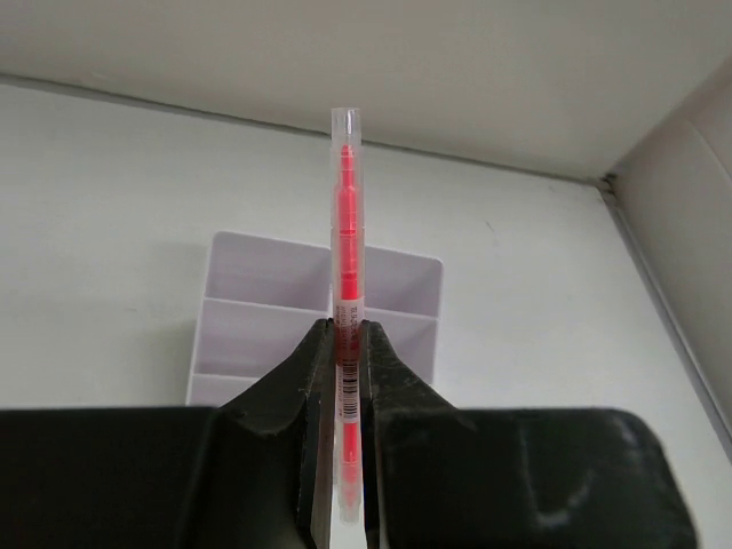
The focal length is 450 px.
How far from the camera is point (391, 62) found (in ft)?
1.805

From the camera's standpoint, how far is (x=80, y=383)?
368mm

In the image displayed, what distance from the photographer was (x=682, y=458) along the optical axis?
54.7cm

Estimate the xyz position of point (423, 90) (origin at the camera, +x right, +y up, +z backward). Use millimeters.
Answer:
(72, 252, -591)

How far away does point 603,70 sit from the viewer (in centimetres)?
59.5

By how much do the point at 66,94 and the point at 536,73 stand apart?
58.6 centimetres

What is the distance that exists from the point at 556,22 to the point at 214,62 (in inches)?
16.09

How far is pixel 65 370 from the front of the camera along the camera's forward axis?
14.55 inches

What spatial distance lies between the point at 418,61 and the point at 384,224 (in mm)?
206

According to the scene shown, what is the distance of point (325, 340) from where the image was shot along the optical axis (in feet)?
0.397

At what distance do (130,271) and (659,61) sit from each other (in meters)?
0.702

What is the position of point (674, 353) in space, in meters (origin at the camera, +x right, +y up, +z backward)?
(0.445, -0.107, -0.647)

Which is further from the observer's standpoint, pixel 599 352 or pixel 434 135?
pixel 434 135

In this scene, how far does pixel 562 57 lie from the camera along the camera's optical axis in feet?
1.871

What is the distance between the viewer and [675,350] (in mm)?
656

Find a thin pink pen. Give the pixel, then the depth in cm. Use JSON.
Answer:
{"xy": [345, 195], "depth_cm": 12.8}

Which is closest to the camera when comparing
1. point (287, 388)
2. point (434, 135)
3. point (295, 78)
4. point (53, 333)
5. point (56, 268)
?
point (287, 388)

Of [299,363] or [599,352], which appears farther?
[599,352]
